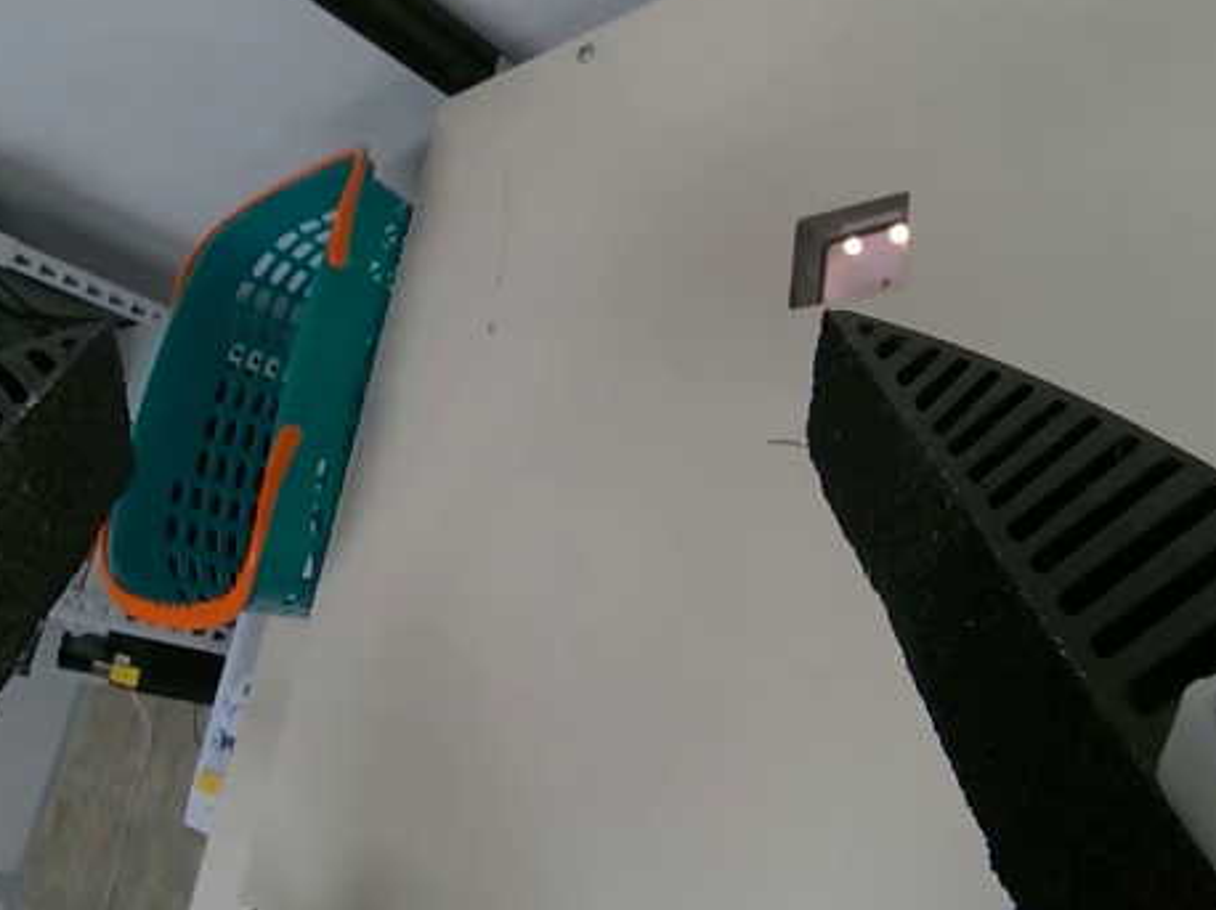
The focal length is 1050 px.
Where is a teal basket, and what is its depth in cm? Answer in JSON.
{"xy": [219, 531], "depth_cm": 92.3}
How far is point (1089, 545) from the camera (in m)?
0.07
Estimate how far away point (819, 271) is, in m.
0.51
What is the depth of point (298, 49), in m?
0.91
